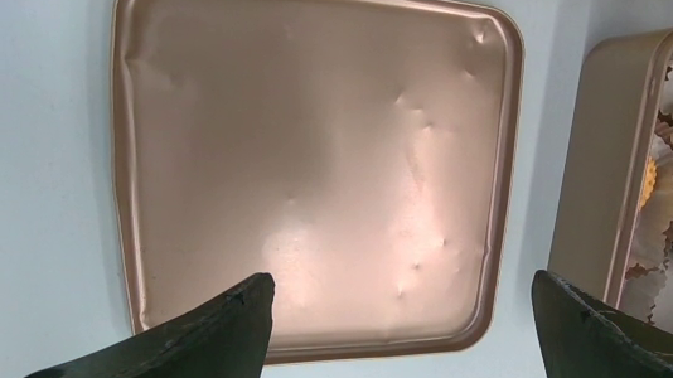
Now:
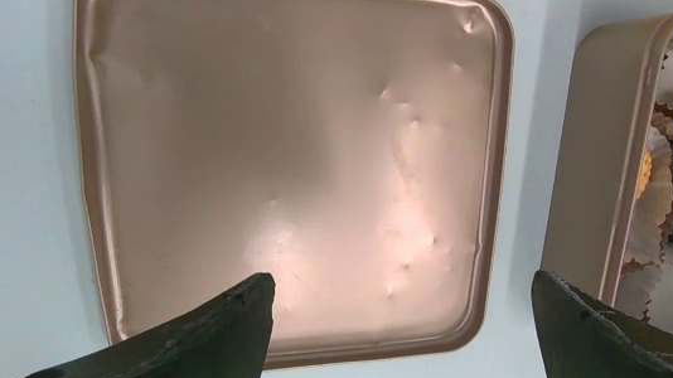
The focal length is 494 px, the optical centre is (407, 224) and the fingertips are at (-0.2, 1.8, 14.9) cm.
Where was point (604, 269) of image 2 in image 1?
[608, 273]
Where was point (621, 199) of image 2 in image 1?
[626, 206]
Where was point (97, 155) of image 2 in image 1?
[129, 153]
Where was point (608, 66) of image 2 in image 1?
[613, 77]
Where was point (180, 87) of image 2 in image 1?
[207, 91]
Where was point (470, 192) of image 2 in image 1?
[480, 196]
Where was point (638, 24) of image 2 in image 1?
[642, 37]
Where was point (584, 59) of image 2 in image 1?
[590, 70]
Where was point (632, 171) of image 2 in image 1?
[636, 179]
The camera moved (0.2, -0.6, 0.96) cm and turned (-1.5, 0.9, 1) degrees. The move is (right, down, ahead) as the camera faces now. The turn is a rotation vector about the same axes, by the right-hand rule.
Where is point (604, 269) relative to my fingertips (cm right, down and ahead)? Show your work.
Match in image 1: (608, 273)
Lens distortion: small, but the shift is too small to rely on once the turn is undone
Estimated depth ≈ 23.9 cm
Right of the camera = (x − centre x) × depth / focal length = (604 − 407) × 23.9 / 494 = 9.5 cm
Down from the camera = (y − centre y) × depth / focal length = (269 − 224) × 23.9 / 494 = 2.2 cm
From the fingertips = (right, down, depth) − fingertips = (9.5, 2.2, 23.9) − (-0.2, 1.8, 14.9) = (9.7, 0.4, 9.0) cm
Between the fingers? no
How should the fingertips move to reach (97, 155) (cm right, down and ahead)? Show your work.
Match in image 1: (129, 153)
Lens distortion: small
With the camera's turn undone = (129, 153) rotated by (1.5, -0.9, -1) degrees = (116, 144)
Parallax in x = 116 − 97 = 19 px
Pixels from centre = 116 − 407 = -291 px
Depth = (focal length × move right − pixels from centre × move ahead) / parallax = (494 × 0.2 − (-291) × 0.96) / 19 = (98.8 − (-279.36)) / 19 = 378.16 / 19 = 19.9 cm
Right of the camera = (x − centre x) × depth / focal length = (97 − 407) × 19.9 / 494 = -12.5 cm
Down from the camera = (y − centre y) × depth / focal length = (155 − 224) × 19.9 / 494 = -2.8 cm
From the fingertips = (right, down, depth) − fingertips = (-12.5, -2.8, 19.9) − (-0.2, 1.8, 14.9) = (-12.3, -4.6, 5.0) cm
Between the fingers? no
